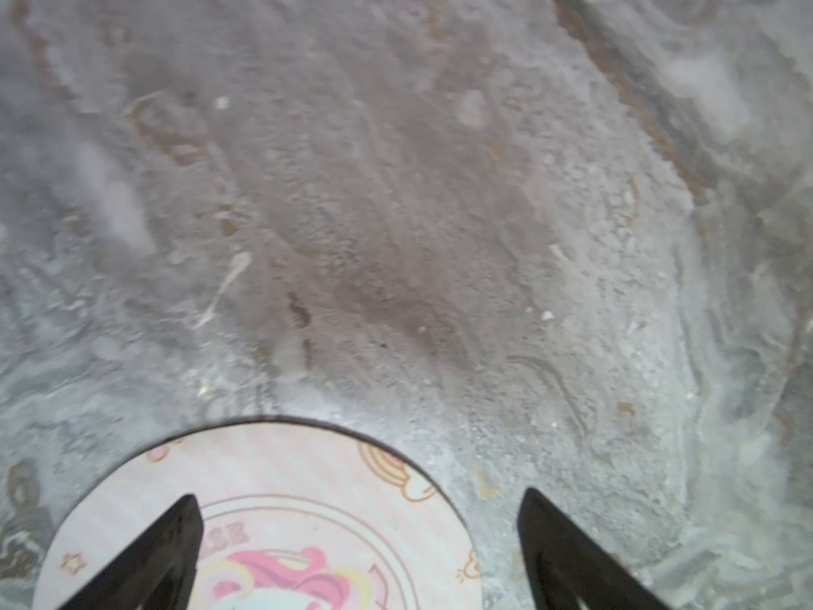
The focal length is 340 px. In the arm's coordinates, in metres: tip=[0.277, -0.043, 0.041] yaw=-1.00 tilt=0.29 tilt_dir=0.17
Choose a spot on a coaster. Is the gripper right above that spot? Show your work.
Coaster: at (333, 530)
Going straight down, the gripper lands at: (351, 441)
Gap right in the picture ≈ -0.007 m
Gap up in the picture ≈ -0.036 m
Picture right, in the arm's axes = (cos(yaw), sin(yaw)) = (cos(-1.00), sin(-1.00)) = (0.540, -0.841)
Picture up, in the arm's axes = (-sin(yaw), cos(yaw)) = (0.841, 0.540)
Move = gap right × picture right + gap up × picture up = -0.007 × (0.540, -0.841) + (-0.036) × (0.841, 0.540) = (-0.034, -0.014) m
New position = tip + move = (0.277, -0.043) + (-0.034, -0.014) = (0.243, -0.057) m
Distance to move = √((-0.034)² + (-0.014)²) = 0.037 m
Lined up (within 0.02 m)? 0.037 ≥ 0.02, so no
